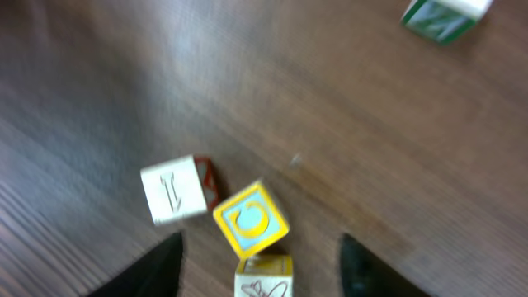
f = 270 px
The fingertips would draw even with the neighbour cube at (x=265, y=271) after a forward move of 0.027 m.
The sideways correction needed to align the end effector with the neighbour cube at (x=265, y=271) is 0.002 m to the right.
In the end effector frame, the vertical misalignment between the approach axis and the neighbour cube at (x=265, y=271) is 0.044 m down.
